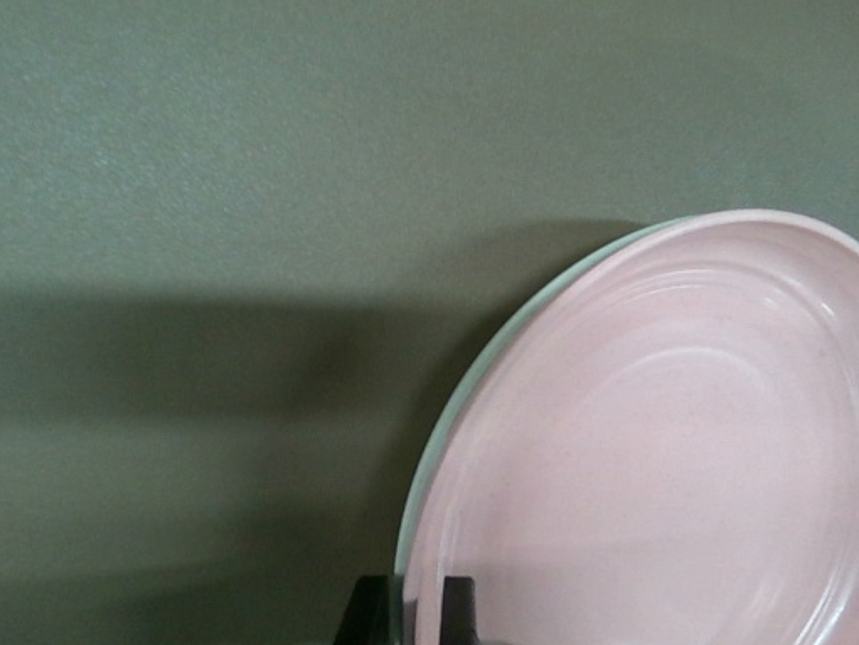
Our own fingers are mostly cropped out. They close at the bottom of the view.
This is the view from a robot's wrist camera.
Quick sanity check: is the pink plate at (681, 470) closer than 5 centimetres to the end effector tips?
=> no
